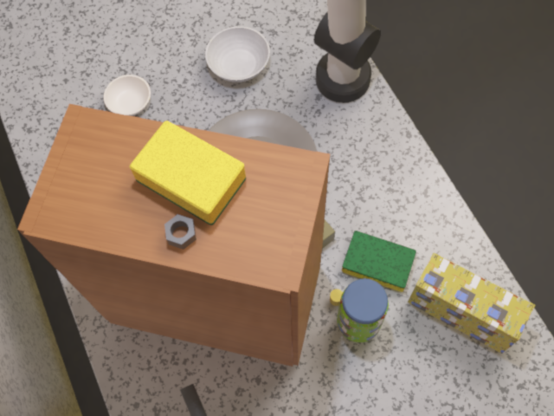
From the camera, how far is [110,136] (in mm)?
859

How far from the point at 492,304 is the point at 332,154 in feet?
1.317

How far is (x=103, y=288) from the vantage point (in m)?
0.963

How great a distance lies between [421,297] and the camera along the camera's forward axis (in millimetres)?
1134

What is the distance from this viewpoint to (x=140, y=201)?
2.697ft

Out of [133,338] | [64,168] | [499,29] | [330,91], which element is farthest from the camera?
[499,29]

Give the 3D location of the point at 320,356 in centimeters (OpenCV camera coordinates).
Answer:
(7.2, 24.4, 115.6)

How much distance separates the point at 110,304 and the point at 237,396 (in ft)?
0.851

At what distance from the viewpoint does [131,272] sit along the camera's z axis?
852 mm

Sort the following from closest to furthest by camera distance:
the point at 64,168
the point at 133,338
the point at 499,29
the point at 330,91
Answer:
the point at 64,168, the point at 133,338, the point at 330,91, the point at 499,29

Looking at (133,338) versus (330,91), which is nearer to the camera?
(133,338)

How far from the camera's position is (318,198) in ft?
2.679

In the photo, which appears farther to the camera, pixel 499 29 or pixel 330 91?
pixel 499 29

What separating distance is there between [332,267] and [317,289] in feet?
0.161

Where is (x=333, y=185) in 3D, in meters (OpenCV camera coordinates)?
(0.103, -0.040, 1.280)

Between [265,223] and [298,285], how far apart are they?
0.084 m

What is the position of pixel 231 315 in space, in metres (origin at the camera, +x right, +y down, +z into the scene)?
(-0.060, 0.143, 0.932)

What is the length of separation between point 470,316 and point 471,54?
1.262 m

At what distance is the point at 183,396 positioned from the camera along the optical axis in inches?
40.11

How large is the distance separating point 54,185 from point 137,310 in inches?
11.14

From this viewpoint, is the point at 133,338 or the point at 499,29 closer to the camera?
the point at 133,338

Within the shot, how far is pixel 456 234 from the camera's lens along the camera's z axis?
4.052 ft

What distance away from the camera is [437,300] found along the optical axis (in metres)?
1.105
